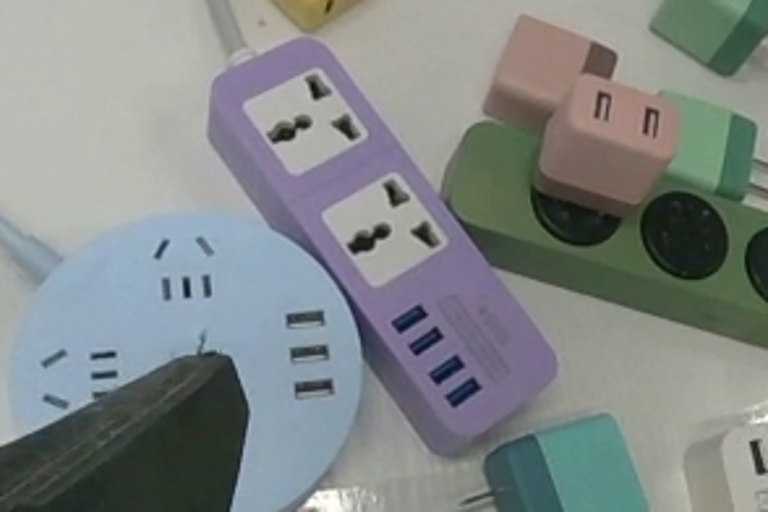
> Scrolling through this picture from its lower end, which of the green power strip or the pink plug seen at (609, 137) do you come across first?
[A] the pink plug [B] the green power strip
B
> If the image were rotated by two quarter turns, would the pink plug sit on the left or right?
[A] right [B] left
B
